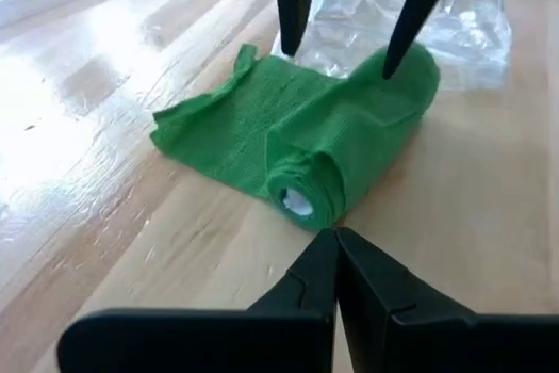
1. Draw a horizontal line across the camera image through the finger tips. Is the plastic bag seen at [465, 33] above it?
Yes
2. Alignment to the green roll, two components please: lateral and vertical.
Left by 1.2 cm; up by 2.6 cm
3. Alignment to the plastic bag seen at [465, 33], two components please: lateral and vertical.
Right by 11.8 cm; up by 7.4 cm
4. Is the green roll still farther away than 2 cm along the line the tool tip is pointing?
Yes
